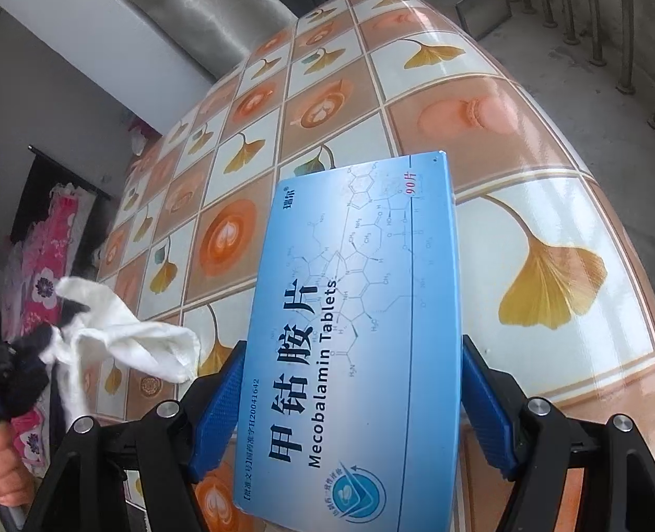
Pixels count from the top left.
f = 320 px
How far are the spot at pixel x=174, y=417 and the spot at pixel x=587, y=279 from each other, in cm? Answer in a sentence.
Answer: The vector from the spot at pixel x=174, y=417 to the spot at pixel x=587, y=279 has a length of 15.0 cm.
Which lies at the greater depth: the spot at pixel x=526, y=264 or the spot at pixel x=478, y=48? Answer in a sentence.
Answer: Between the spot at pixel x=526, y=264 and the spot at pixel x=478, y=48, the one lying at greater depth is the spot at pixel x=478, y=48.
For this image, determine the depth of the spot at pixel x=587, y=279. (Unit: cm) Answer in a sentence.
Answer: Relative to the camera, the spot at pixel x=587, y=279 sits at a depth of 9.6 cm.
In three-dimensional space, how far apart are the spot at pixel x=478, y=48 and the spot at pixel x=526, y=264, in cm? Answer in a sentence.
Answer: Measured point to point, the spot at pixel x=478, y=48 and the spot at pixel x=526, y=264 are 21.0 cm apart.
